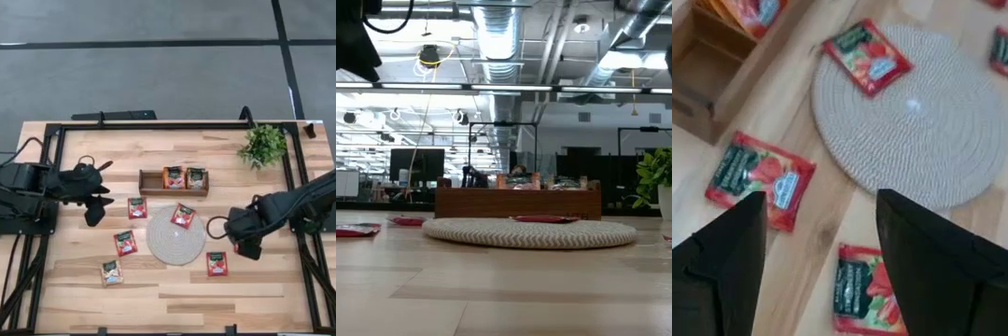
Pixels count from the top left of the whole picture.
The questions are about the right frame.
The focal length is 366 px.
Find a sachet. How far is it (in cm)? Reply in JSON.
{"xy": [762, 178], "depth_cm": 30.0}
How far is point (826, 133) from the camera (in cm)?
32.5
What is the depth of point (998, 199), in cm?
33.8
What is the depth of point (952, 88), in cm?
36.8
